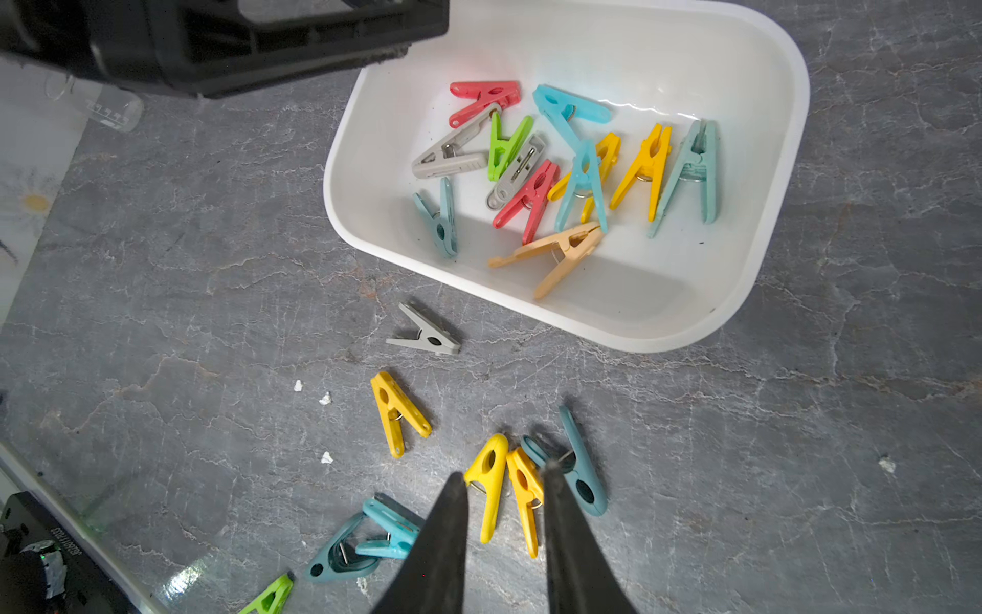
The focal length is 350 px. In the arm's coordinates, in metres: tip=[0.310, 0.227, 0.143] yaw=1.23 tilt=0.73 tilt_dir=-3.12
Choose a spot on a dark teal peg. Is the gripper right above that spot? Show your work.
Dark teal peg: pixel (582, 467)
Going straight down, the gripper lands at: (563, 431)
Error right in the picture ≈ 0.012 m
Error up in the picture ≈ -0.016 m
Picture right, in the arm's axes = (cos(yaw), sin(yaw)) = (cos(1.23), sin(1.23)) = (0.334, 0.942)
Picture up, in the arm's axes = (-sin(yaw), cos(yaw)) = (-0.942, 0.334)
Move = error right × picture right + error up × picture up = 0.012 × (0.334, 0.942) + (-0.016) × (-0.942, 0.334) = (0.019, 0.006) m
Target = tip + move = (0.310, 0.227) + (0.019, 0.006) = (0.329, 0.233) m
Distance to move = √(0.019² + 0.006²) = 0.01992 m
Lined up (within 0.02 m)? 0.01992 < 0.02, so yes
